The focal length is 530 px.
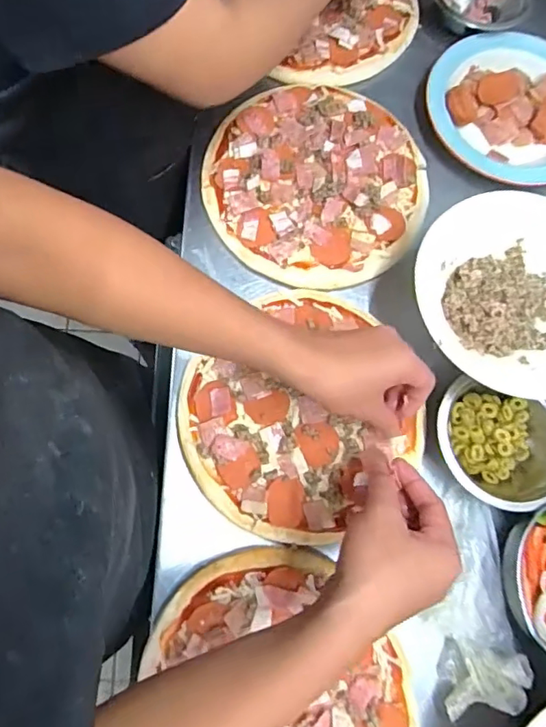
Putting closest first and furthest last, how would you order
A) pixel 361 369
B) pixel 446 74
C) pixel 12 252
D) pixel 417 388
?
pixel 12 252 → pixel 361 369 → pixel 417 388 → pixel 446 74

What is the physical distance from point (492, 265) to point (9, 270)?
468 mm

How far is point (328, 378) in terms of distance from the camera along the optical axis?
0.433 metres

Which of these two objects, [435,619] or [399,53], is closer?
[435,619]

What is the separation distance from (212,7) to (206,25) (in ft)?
0.050

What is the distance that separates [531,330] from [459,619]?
27.6 centimetres

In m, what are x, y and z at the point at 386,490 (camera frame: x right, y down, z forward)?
(0.084, 0.094, 0.424)

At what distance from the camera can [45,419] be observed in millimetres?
304

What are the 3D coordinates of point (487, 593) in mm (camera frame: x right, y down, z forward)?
(188, 201, 520)

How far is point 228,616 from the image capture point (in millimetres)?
487

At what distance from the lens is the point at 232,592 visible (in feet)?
1.621

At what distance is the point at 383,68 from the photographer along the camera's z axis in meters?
0.634

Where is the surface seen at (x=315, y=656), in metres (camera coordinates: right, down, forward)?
(0.025, 0.183, 0.360)

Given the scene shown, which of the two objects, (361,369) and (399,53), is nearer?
(361,369)

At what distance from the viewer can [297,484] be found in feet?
1.703

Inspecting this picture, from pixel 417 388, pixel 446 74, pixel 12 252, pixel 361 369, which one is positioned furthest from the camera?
pixel 446 74

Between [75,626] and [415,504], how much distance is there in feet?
0.944

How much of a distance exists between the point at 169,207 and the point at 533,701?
1.913 feet

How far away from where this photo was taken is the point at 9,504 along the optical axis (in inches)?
10.13

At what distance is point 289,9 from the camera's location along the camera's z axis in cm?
44.2

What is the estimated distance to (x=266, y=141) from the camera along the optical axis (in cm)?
58.2

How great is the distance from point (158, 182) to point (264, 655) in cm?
46.9

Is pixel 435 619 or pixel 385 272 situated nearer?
pixel 435 619
